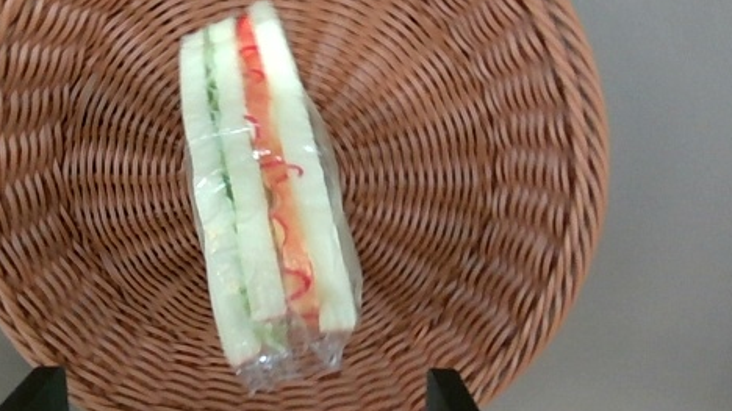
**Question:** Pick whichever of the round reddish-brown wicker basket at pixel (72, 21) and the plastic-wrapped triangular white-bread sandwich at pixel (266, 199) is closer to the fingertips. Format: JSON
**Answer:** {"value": "plastic-wrapped triangular white-bread sandwich"}

